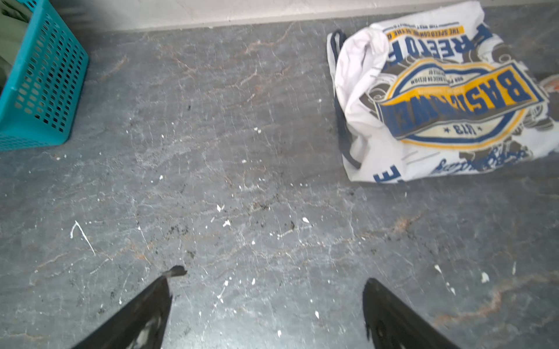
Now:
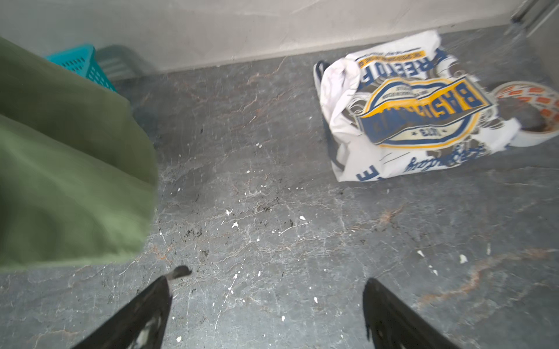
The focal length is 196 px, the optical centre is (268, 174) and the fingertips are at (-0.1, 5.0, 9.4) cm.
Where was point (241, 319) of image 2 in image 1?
[231, 332]
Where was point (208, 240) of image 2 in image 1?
[195, 240]
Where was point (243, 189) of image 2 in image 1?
[237, 182]
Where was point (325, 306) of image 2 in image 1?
[327, 322]
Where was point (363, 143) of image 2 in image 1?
[384, 138]
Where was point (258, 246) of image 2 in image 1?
[253, 250]
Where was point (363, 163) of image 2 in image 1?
[383, 161]
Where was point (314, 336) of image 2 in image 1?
out of view
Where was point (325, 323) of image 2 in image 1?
[326, 341]
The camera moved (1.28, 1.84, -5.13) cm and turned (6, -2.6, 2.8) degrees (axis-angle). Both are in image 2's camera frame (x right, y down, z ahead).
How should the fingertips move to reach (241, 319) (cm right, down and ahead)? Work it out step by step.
Same point in image 1: (231, 332)
Lens distortion: small
Without the rotation = (231, 332) rotated by (-6, 2.6, -2.8) degrees = (246, 369)
Disparity in y = 369 - 319 = 50 px
Pixels from centre = 369 - 174 = 195 px
Depth = (focal length * move down - pixels from centre * move ahead) / disparity = (196 * 1.84 - 195 * (-5.13)) / 50 = (360.64 - (-1000.35)) / 50 = 1360.99 / 50 = 27.2 cm
Right of the camera ~ -3.7 cm
Down from the camera ~ 19.0 cm
Offset = (right, down, depth) - fingertips = (-3.7, 19.0, 27.2) - (-0.1, 5.0, 9.4) = (-3.6, 14.0, 17.8) cm
Is that point where the fingertips would close? no
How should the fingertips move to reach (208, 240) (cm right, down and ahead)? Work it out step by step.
Same point in image 1: (195, 240)
Lens distortion: small
Without the rotation = (195, 240) rotated by (-6, 2.6, -2.8) degrees = (206, 266)
Disparity in y = 266 - 240 = 26 px
Pixels from centre = 266 - 174 = 92 px
Depth = (focal length * move down - pixels from centre * move ahead) / disparity = (196 * 1.84 - 92 * (-5.13)) / 26 = (360.64 - (-471.96)) / 26 = 832.6 / 26 = 32.0 cm
Right of the camera ~ -9.7 cm
Down from the camera ~ 10.2 cm
Offset = (right, down, depth) - fingertips = (-9.7, 10.2, 32.0) - (-0.1, 5.0, 9.4) = (-9.6, 5.2, 22.6) cm
Is that point where the fingertips would close? no
